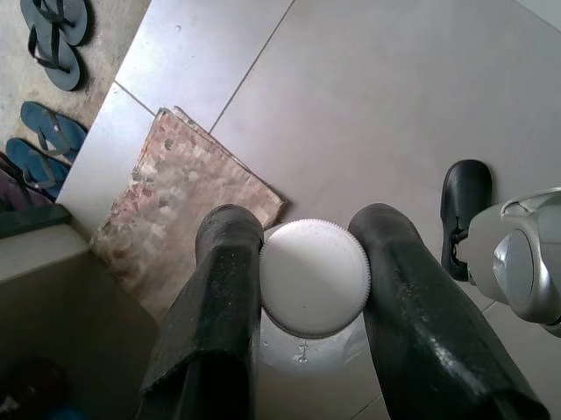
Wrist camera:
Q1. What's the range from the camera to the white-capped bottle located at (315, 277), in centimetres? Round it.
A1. 8 centimetres

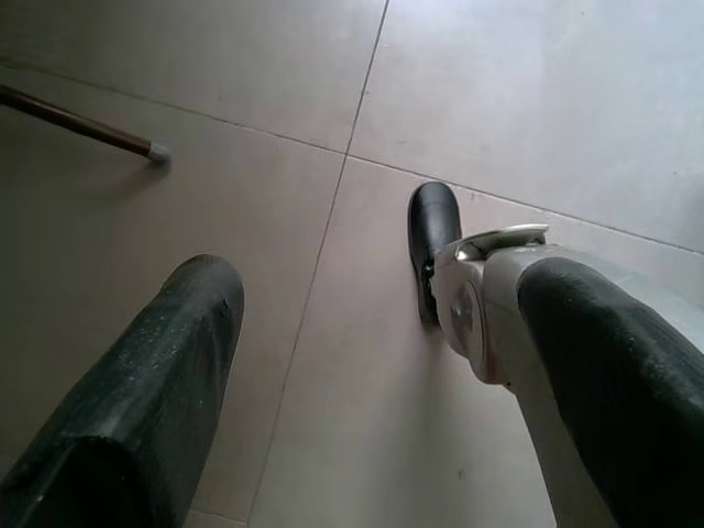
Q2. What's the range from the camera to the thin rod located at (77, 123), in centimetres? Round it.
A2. 58 centimetres

